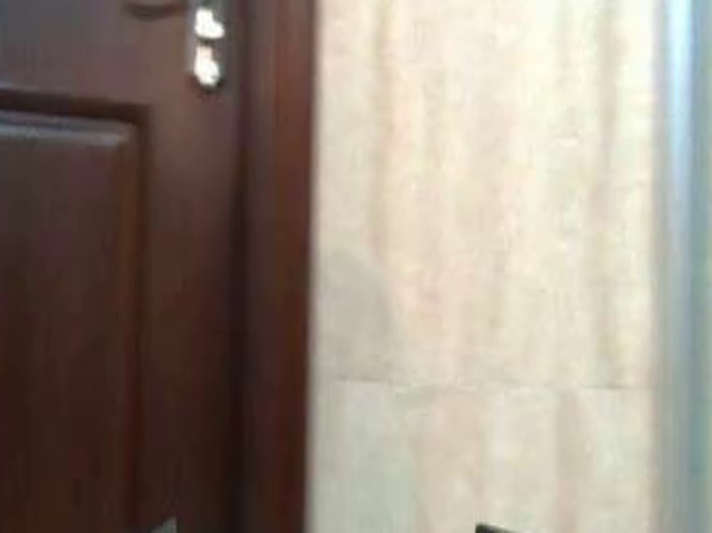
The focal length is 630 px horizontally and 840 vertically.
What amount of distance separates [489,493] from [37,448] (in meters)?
0.56

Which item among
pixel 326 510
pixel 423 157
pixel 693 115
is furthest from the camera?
pixel 693 115

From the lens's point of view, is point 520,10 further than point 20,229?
Yes

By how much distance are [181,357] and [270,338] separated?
0.476ft

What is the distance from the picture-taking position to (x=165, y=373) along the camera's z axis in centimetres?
78.3

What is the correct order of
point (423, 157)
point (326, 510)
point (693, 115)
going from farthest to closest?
point (693, 115), point (423, 157), point (326, 510)

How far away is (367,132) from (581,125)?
0.984ft

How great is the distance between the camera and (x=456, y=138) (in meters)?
0.83

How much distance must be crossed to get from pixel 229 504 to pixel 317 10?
1.527ft

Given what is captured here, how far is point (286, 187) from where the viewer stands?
738 mm

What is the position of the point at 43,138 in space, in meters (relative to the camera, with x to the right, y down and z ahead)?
(-0.389, -0.120, 0.761)

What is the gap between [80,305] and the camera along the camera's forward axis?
2.491ft

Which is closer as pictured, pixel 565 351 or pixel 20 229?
pixel 20 229

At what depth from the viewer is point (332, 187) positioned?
0.77m

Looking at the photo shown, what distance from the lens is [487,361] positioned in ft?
2.67

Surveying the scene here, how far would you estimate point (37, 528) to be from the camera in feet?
2.38

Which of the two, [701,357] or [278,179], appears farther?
[701,357]

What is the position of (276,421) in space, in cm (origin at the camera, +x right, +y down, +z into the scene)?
(-9.2, 13.3, 71.1)

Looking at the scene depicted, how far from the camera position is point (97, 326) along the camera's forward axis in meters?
0.76

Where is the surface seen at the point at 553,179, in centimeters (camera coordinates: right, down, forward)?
(25.6, -8.4, 86.5)

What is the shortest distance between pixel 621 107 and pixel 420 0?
0.30 metres

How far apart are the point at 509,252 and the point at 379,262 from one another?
177 millimetres

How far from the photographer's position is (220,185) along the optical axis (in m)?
0.82
